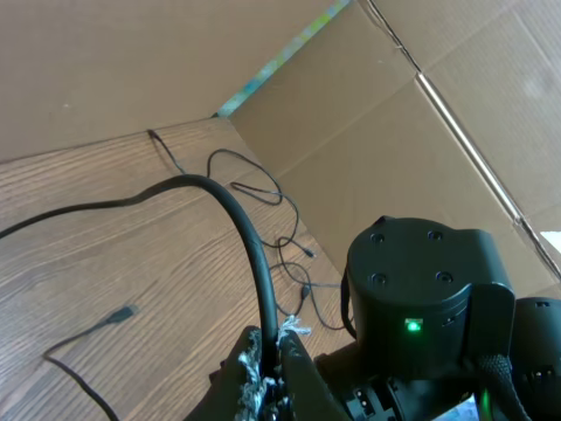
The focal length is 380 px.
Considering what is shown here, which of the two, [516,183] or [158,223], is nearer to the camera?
[158,223]

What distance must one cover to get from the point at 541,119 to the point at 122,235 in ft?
2.67

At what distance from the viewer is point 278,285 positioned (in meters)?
0.82

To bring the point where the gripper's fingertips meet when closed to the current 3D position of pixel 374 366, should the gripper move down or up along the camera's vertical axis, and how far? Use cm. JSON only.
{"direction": "down", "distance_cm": 4.9}

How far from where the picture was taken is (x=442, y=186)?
34.03 inches

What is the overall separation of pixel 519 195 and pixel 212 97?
69.6 cm

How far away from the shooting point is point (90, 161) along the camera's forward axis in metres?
0.63

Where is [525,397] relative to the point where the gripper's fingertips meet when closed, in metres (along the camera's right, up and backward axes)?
(0.124, -0.059, -0.093)

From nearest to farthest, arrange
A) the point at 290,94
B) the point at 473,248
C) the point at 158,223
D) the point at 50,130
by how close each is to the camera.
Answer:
the point at 473,248 → the point at 50,130 → the point at 158,223 → the point at 290,94

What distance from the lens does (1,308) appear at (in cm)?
43.4

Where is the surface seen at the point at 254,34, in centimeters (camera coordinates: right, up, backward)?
(-4.8, 32.3, -69.6)

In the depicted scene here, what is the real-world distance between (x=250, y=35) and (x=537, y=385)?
0.67 metres

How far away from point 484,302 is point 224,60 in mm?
667

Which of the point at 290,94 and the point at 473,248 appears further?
the point at 290,94

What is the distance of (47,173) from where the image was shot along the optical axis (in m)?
0.56

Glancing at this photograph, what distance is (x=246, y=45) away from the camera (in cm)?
71.5

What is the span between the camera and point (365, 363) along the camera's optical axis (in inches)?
8.17

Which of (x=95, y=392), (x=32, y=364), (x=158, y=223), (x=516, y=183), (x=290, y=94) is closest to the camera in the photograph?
(x=32, y=364)

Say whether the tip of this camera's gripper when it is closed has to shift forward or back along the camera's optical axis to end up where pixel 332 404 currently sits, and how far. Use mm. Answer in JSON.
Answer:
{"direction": "back", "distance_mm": 36}

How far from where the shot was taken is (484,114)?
0.79m

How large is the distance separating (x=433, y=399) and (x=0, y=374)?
0.44m

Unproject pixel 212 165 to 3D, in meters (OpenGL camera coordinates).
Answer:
(-0.157, 0.103, -0.870)

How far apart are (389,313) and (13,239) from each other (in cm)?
50.4

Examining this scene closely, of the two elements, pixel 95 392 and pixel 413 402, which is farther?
pixel 95 392

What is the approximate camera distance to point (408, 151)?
872 mm

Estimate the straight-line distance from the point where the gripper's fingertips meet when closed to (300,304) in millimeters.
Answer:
775

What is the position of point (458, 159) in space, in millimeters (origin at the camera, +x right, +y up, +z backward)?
(389, 111, -833)
